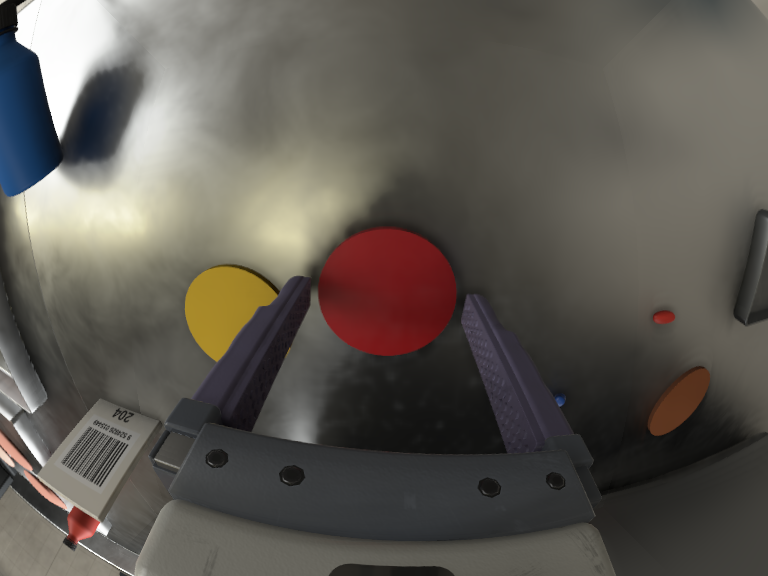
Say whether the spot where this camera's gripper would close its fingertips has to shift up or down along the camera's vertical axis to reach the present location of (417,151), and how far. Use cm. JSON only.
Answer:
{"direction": "up", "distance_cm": 7.4}

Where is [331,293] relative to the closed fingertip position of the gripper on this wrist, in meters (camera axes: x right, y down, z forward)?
(-0.030, -0.003, 0.006)

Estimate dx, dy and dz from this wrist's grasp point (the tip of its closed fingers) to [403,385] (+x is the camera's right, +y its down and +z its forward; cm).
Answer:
(1.1, 5.8, 3.9)

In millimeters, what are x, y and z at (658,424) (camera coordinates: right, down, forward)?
(284, 141, 229)

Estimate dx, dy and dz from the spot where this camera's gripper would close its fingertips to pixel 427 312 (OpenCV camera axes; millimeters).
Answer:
(22, 7, 8)

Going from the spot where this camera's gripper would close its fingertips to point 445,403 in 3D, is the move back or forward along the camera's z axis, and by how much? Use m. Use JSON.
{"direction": "forward", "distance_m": 0.045}

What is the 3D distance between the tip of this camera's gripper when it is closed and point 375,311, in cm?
1.3

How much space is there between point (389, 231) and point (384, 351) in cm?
7.1

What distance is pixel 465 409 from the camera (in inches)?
8.49

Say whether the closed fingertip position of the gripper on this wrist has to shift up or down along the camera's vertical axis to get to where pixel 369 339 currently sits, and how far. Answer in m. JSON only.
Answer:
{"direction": "down", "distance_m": 0.023}

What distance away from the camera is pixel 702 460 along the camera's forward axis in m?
0.273

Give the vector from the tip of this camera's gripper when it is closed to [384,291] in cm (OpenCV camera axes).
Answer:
(-0.2, -0.4, 0.4)

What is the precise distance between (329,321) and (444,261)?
0.072m

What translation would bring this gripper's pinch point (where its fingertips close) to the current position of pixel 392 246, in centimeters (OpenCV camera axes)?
(0.2, -2.7, -0.6)

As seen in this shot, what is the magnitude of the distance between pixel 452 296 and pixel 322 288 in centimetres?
7.1

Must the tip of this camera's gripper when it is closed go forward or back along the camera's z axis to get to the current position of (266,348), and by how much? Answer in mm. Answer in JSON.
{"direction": "back", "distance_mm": 65}

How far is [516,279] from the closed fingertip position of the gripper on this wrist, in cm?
7.5

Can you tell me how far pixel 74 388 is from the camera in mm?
265

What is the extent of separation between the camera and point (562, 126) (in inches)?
5.53

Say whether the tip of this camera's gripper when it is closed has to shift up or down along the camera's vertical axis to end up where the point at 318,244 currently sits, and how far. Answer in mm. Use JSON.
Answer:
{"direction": "up", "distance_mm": 30}
